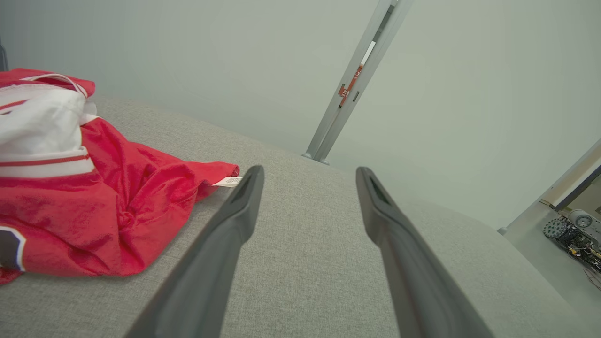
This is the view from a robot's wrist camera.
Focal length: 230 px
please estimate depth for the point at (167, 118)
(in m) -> Depth: 0.411 meters.
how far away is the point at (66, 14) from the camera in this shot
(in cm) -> The point at (66, 14) sits about 58.2 centimeters away.
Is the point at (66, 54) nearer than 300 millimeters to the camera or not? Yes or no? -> No.
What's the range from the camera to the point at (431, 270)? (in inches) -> Around 2.4 inches.
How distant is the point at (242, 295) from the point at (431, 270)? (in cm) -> Somewhere around 19.4 centimeters.
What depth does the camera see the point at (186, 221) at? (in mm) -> Approximately 242 millimeters.
